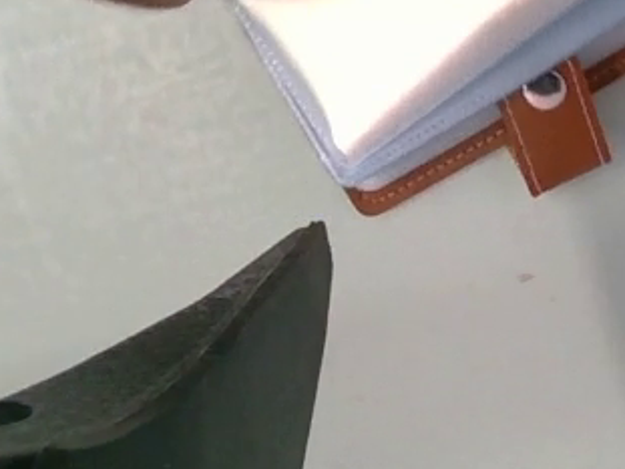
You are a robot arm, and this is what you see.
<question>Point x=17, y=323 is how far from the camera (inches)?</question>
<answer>10.4 in</answer>
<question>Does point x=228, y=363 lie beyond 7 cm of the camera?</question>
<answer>Yes</answer>
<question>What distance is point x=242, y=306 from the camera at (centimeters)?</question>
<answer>11.0 cm</answer>
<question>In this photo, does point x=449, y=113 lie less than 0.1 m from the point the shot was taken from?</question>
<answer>No</answer>
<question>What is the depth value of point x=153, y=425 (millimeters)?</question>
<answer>78 mm</answer>
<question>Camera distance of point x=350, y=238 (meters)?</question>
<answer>0.233 m</answer>
